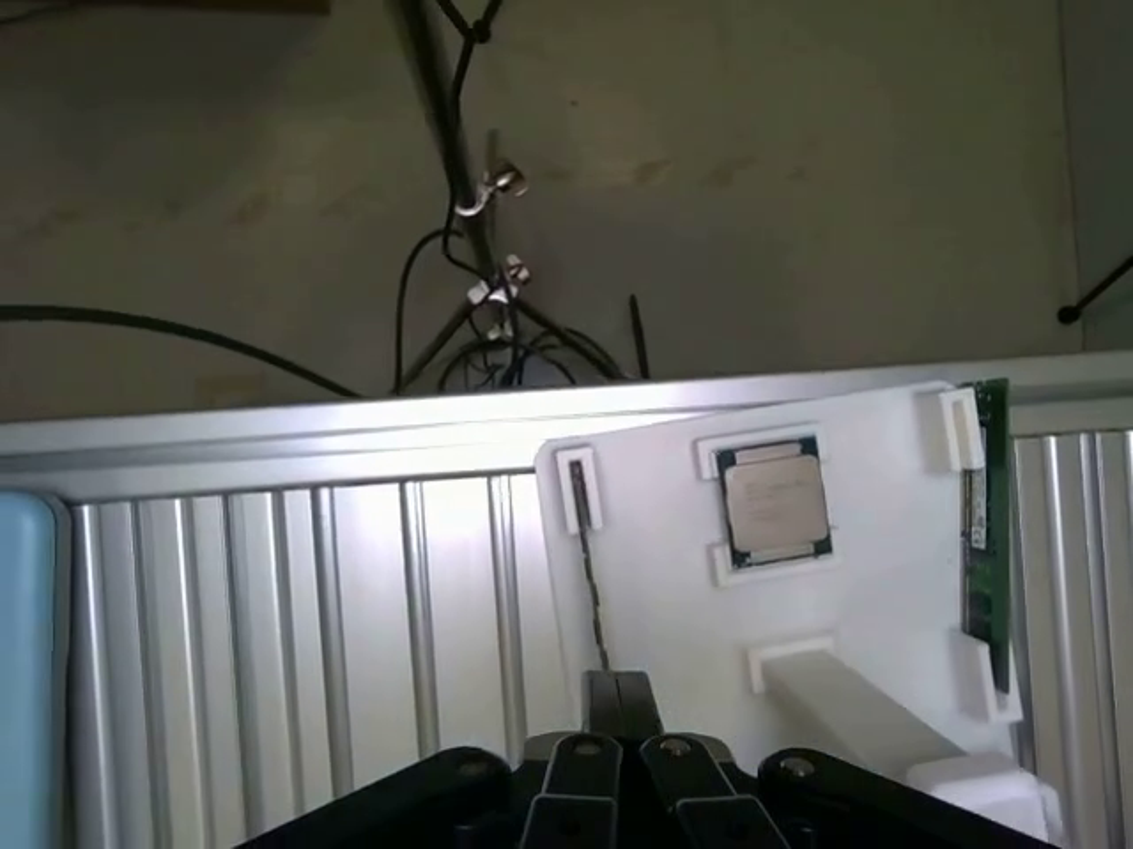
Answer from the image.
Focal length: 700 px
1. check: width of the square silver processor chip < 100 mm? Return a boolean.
true
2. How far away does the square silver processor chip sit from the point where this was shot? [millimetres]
about 298 mm
